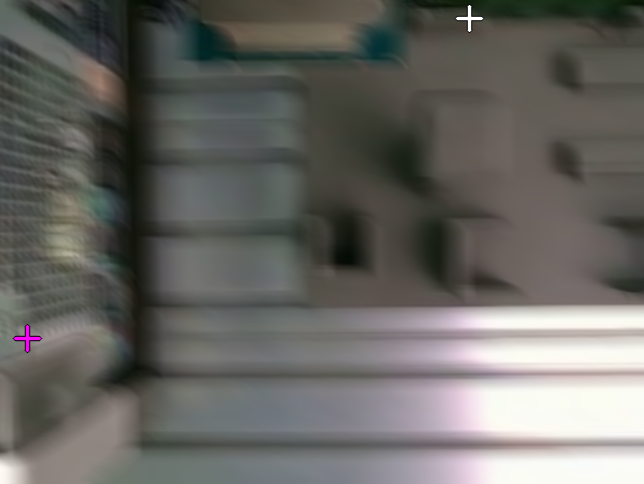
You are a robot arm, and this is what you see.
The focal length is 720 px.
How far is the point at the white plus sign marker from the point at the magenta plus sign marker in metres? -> 0.258 metres
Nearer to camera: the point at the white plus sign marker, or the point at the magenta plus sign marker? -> The point at the magenta plus sign marker
